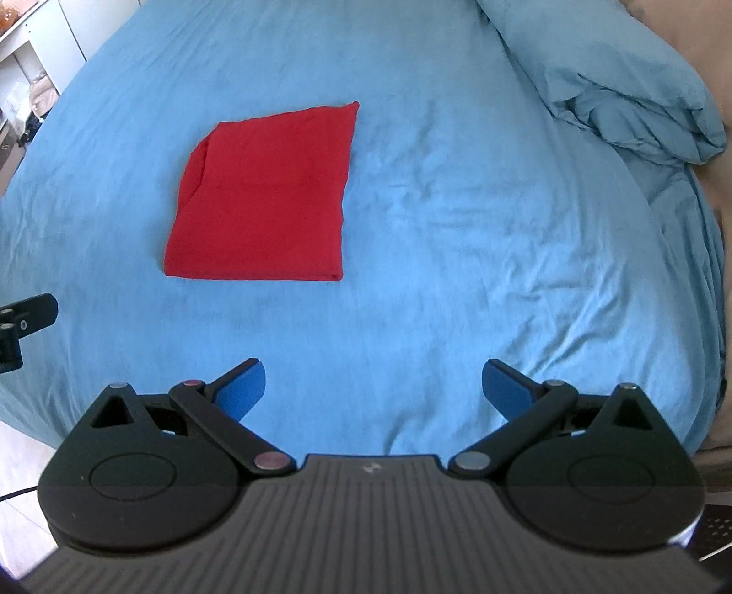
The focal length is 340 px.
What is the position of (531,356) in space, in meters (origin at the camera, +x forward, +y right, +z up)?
(0.371, 0.194, -0.082)

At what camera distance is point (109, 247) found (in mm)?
420

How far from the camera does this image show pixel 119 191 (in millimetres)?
458

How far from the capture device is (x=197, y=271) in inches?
15.73

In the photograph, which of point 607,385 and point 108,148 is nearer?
point 607,385

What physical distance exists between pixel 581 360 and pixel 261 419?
397mm

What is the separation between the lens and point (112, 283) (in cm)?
40.2

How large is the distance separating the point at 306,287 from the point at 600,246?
0.429 meters

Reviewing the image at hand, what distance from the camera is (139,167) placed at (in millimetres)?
479

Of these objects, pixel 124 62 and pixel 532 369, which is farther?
pixel 124 62

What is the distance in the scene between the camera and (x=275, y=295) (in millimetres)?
412

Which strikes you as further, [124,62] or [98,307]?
[124,62]

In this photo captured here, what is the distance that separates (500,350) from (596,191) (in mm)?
329

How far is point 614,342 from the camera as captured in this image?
374 mm

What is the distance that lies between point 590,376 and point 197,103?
819 mm

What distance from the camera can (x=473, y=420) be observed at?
0.359 metres

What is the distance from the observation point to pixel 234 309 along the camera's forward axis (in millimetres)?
404

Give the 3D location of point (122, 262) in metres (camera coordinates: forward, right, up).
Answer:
(0.415, -0.380, 0.041)

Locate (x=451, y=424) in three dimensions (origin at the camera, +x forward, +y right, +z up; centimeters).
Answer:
(35.8, 9.2, -15.6)

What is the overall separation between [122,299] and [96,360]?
0.329 feet

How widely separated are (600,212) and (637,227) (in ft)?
0.291
